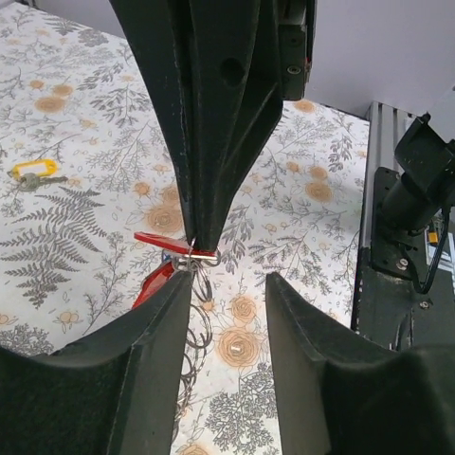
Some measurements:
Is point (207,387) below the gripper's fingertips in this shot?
Yes.
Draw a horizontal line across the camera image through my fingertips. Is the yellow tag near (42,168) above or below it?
The yellow tag near (42,168) appears above the fingertips in the camera image.
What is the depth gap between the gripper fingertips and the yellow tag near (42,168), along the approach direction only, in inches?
Roughly 10.4 in.
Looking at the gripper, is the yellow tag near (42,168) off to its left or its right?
Left, that's it.
